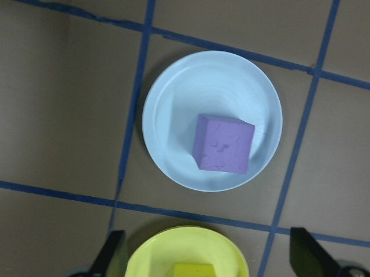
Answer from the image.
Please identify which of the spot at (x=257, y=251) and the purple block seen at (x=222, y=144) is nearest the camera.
The purple block seen at (x=222, y=144) is in front.
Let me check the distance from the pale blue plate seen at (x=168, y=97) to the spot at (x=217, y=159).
Roughly 107 mm.
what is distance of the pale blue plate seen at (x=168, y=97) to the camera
Its depth is about 354 mm.
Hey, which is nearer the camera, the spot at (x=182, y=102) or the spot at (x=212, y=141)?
The spot at (x=212, y=141) is closer to the camera.
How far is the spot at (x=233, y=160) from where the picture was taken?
The spot at (x=233, y=160) sits about 315 mm away.
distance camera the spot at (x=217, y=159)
It's about 314 mm away.
